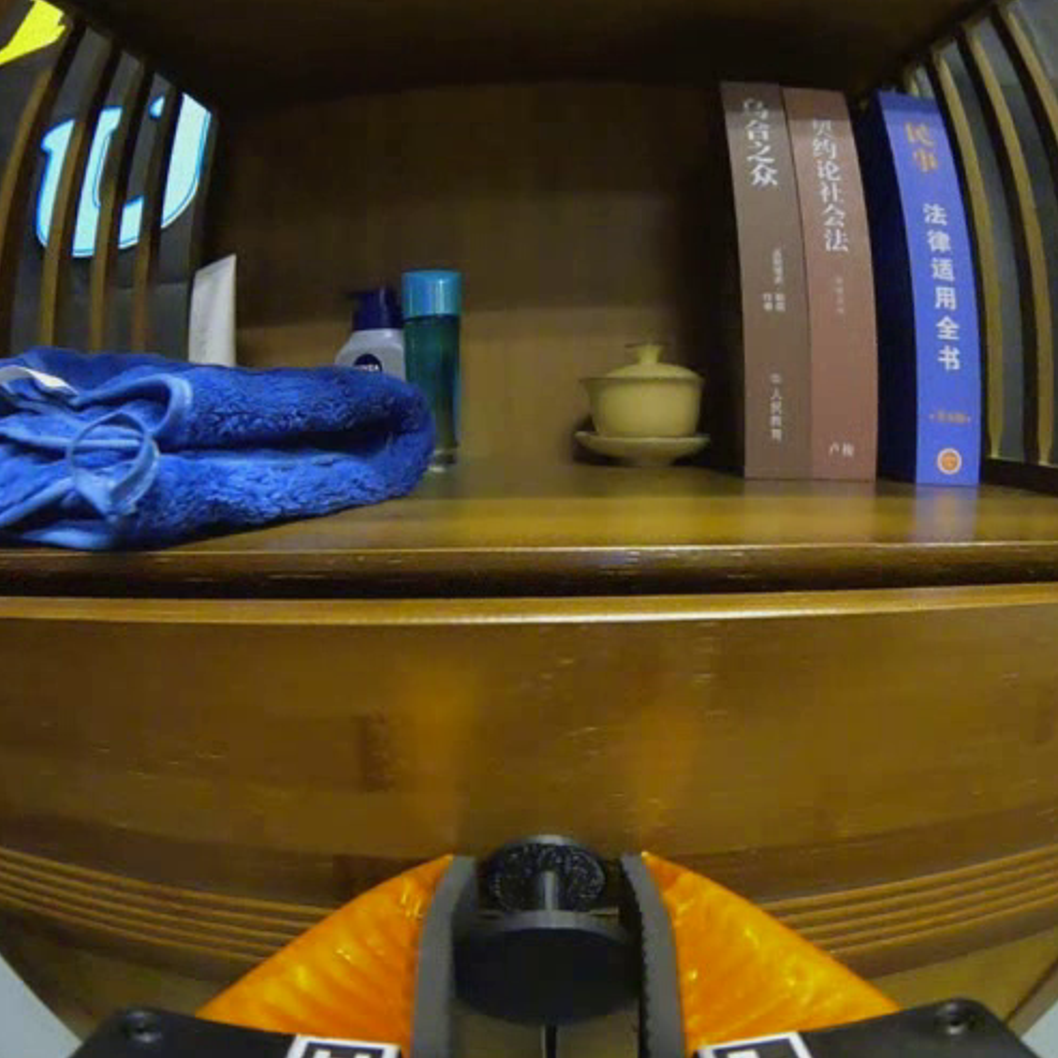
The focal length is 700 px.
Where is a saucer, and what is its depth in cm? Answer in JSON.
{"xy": [649, 451], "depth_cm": 39.7}
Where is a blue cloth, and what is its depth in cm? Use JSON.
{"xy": [189, 473], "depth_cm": 17.2}
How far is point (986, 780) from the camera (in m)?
0.135
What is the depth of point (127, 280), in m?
0.339
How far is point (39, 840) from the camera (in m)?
0.141
